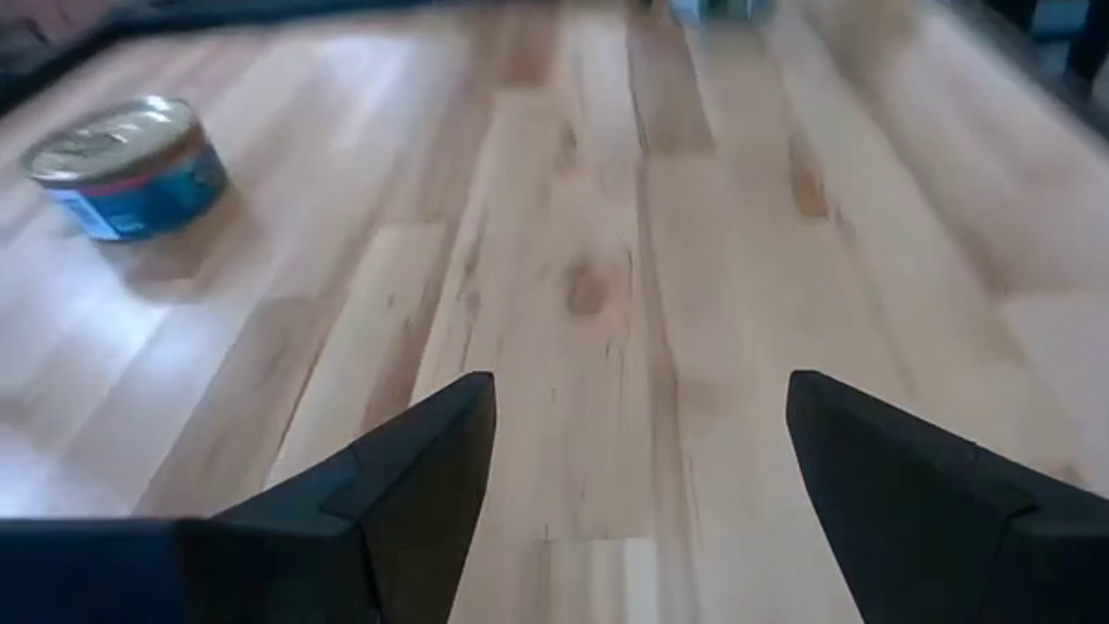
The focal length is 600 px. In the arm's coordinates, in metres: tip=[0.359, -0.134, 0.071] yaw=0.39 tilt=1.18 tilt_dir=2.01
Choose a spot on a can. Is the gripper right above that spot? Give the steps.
Can: at (130, 170)
Spot straight below the gripper: (664, 586)
Error right in the picture ≈ -0.250 m
Error up in the picture ≈ 0.194 m
Picture right, in the arm's axes = (cos(yaw), sin(yaw)) = (cos(0.39), sin(0.39)) = (0.925, 0.380)
Picture up, in the arm's axes = (-sin(yaw), cos(yaw)) = (-0.380, 0.925)
Move = error right × picture right + error up × picture up = -0.250 × (0.925, 0.380) + 0.194 × (-0.380, 0.925) = (-0.305, 0.084) m
Goal = tip + move = (0.359, -0.134) + (-0.305, 0.084) = (0.054, -0.050) m
Length of the move = √((-0.305)² + 0.084²) = 0.316 m
Lined up (within 0.02 m)? 0.316 ≥ 0.02, so no
